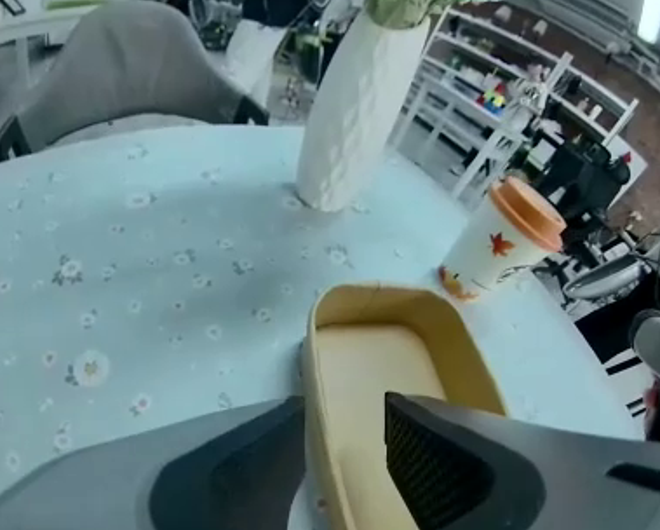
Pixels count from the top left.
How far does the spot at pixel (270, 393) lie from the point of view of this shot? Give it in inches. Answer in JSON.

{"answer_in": 5.9}

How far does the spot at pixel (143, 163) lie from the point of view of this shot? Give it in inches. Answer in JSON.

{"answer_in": 8.9}

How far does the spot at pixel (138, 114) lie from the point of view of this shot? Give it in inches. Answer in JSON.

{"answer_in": 20.6}

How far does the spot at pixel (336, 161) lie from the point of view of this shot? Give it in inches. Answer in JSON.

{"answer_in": 8.9}

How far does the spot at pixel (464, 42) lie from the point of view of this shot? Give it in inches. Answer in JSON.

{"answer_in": 111.7}

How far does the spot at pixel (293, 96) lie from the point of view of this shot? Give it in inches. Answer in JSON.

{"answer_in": 99.7}

